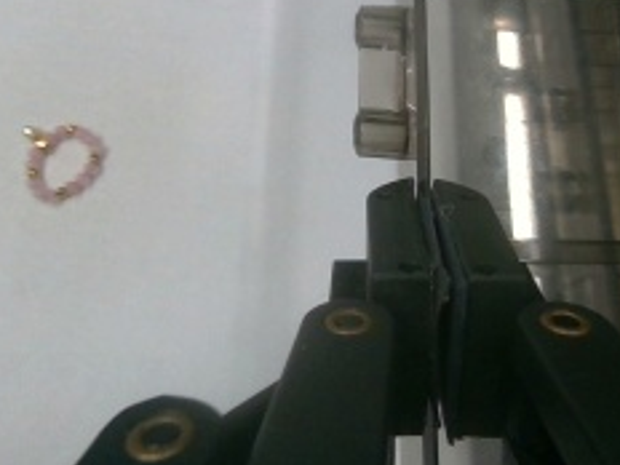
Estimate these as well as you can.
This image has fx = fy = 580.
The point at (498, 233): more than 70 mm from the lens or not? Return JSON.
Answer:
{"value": true}
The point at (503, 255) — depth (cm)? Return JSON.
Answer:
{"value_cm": 8.2}
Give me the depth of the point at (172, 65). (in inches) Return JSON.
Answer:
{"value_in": 8.8}
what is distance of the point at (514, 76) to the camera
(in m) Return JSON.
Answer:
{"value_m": 0.215}
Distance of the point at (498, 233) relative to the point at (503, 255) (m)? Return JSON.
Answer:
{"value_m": 0.007}
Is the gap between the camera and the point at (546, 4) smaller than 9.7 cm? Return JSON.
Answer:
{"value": false}
